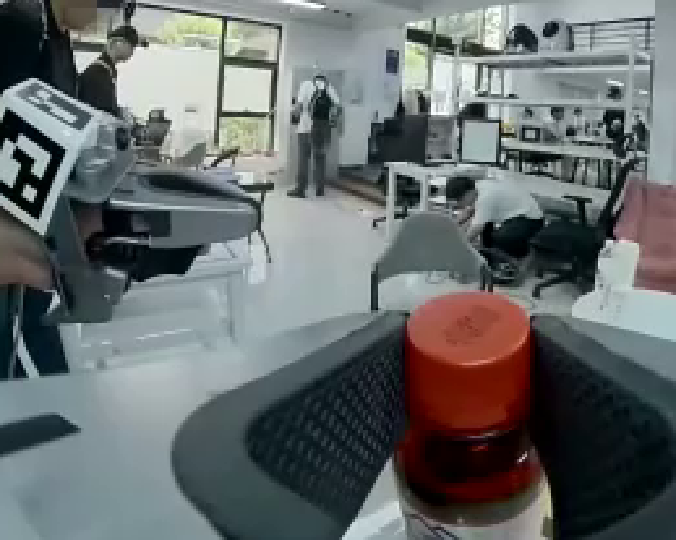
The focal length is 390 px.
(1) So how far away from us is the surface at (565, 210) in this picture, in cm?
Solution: That's 276.1cm.
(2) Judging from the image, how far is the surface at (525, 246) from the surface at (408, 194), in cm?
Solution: ~152.0cm
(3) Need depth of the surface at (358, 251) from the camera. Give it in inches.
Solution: 151.2in or so.
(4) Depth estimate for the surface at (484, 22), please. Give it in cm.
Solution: Around 427.7cm.
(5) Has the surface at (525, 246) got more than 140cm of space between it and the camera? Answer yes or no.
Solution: yes
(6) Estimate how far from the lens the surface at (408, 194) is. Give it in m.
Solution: About 4.117m from the camera.
